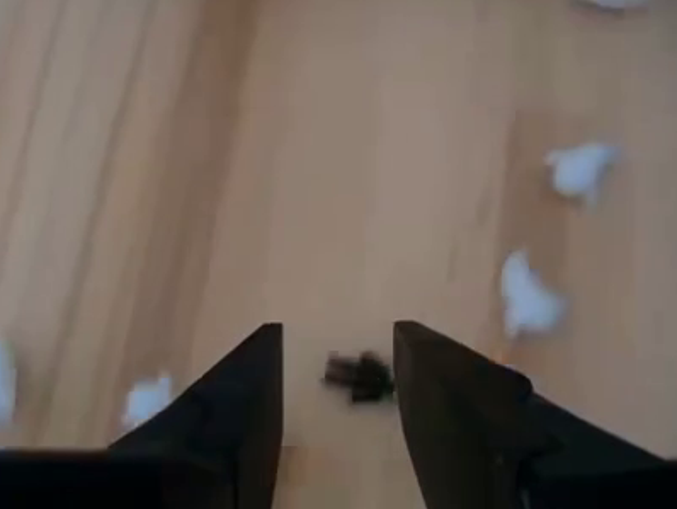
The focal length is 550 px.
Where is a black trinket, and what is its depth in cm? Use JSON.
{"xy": [358, 378], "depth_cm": 19.1}
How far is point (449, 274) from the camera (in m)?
0.20
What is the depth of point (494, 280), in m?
0.20
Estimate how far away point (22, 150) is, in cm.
23.0
